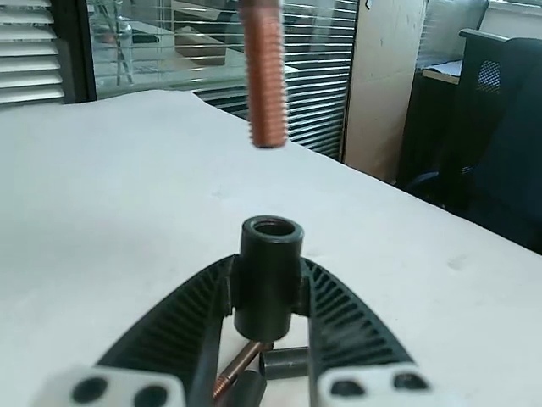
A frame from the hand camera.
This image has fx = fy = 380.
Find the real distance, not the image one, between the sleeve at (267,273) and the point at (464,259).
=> about 319mm
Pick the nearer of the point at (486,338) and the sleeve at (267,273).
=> the sleeve at (267,273)
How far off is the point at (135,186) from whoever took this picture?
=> about 431mm
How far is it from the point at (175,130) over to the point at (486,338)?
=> about 487mm
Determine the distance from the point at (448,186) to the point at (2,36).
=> about 830mm
